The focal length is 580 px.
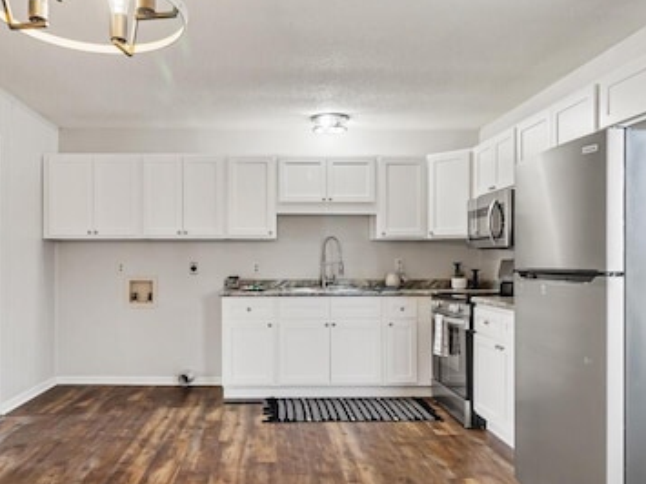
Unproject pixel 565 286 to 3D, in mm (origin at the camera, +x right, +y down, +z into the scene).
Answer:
(1020, 198, 2582)

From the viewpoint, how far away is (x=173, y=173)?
520cm

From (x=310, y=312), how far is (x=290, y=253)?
893mm

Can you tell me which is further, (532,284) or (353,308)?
(353,308)

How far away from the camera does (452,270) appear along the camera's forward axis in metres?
5.76

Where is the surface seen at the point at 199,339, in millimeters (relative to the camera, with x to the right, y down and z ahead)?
(-1218, 955, 5472)

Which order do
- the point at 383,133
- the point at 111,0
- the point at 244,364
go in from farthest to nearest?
the point at 383,133 → the point at 244,364 → the point at 111,0

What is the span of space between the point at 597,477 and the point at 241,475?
1.72 m

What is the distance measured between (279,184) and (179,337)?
1767 mm

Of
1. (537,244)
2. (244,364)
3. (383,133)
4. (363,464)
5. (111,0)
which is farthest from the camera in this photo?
(383,133)

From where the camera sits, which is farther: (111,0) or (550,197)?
(550,197)

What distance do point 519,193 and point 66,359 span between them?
4385 millimetres

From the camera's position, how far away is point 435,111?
5.14 metres

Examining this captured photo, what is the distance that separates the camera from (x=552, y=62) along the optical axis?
3992 mm

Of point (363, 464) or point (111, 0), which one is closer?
point (111, 0)

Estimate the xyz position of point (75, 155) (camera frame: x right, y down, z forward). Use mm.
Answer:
(-2281, -792, 5130)

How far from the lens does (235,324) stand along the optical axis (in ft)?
15.9

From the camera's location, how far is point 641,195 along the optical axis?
2.35 m

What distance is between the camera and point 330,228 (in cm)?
569

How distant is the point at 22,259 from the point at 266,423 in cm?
247

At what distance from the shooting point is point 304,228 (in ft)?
18.6

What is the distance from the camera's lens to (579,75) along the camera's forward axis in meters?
4.14

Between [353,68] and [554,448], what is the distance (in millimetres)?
2593
